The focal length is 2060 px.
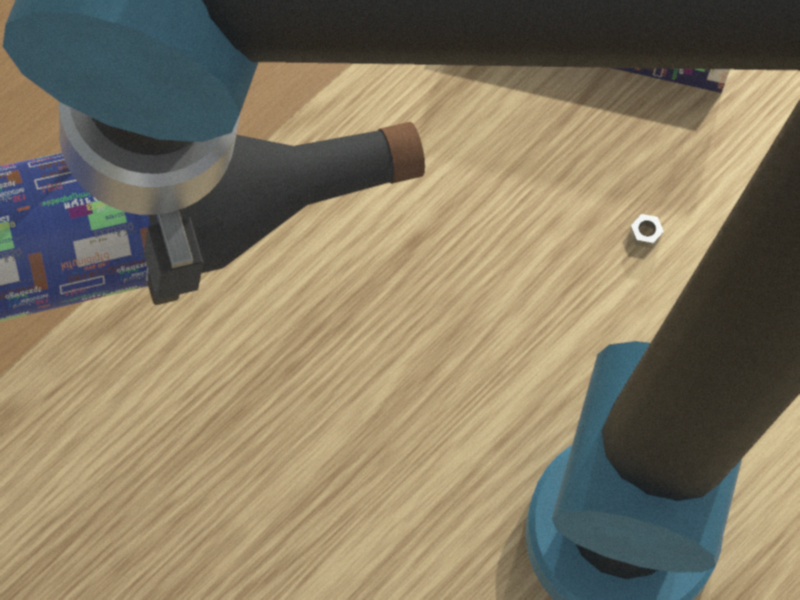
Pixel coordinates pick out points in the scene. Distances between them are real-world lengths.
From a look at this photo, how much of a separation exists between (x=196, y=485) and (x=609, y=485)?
0.337 metres

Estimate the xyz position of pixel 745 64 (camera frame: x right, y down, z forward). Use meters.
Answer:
(0.112, -0.077, 0.670)

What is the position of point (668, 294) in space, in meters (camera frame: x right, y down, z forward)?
(0.183, -0.004, 1.405)

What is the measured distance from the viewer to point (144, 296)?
1401 mm

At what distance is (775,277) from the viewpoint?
821 mm

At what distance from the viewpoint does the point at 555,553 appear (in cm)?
130.4

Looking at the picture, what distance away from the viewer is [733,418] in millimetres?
974

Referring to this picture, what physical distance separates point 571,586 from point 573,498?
0.172 m

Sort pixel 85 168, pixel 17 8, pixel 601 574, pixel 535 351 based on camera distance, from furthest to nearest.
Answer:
1. pixel 535 351
2. pixel 601 574
3. pixel 85 168
4. pixel 17 8

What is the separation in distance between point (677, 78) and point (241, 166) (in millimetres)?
508

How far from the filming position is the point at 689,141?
1.446 metres

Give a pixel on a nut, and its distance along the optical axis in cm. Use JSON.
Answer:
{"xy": [650, 223], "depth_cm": 141.8}

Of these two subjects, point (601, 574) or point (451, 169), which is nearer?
point (601, 574)

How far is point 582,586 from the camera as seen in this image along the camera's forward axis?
1.297 meters

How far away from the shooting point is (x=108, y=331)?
1.391m

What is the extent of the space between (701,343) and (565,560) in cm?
40.6

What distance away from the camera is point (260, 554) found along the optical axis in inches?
52.67

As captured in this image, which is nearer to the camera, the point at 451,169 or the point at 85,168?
the point at 85,168
